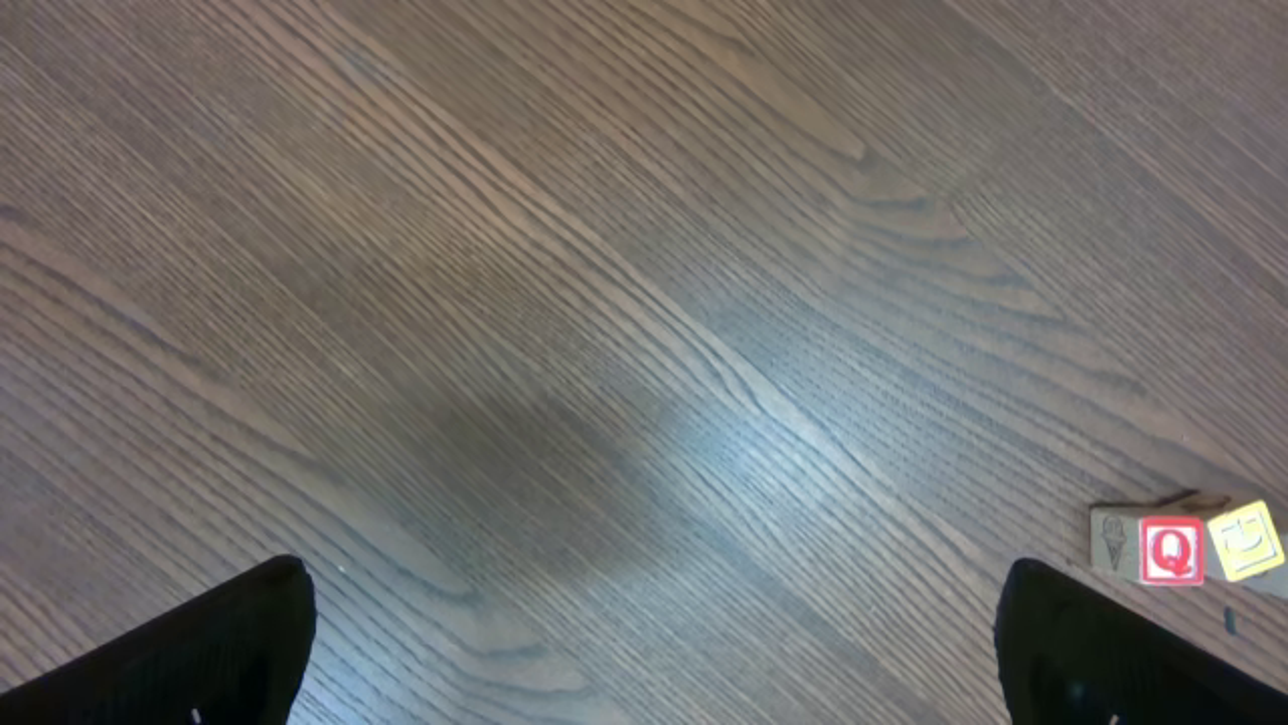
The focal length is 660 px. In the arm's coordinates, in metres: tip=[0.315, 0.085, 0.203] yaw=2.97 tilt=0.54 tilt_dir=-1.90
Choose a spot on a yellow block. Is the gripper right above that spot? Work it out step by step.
Yellow block: at (1240, 530)
Where the gripper would land: (603, 473)
Error right in the picture ≈ 0.288 m
Error up in the picture ≈ -0.024 m
Picture right, in the arm's axes = (cos(yaw), sin(yaw)) = (cos(2.97), sin(2.97)) = (-0.985, 0.171)
Picture up, in the arm's axes = (-sin(yaw), cos(yaw)) = (-0.171, -0.985)
Move = error right · picture right + error up · picture up = 0.288 · (-0.985, 0.171) + (-0.024) · (-0.171, -0.985) = (-0.280, 0.073) m
Goal = tip + move = (0.315, 0.085) + (-0.280, 0.073) = (0.035, 0.158) m
Distance to move = √((-0.280)² + 0.073²) = 0.289 m
Lined up (within 0.02 m)? 0.289 ≥ 0.02, so no
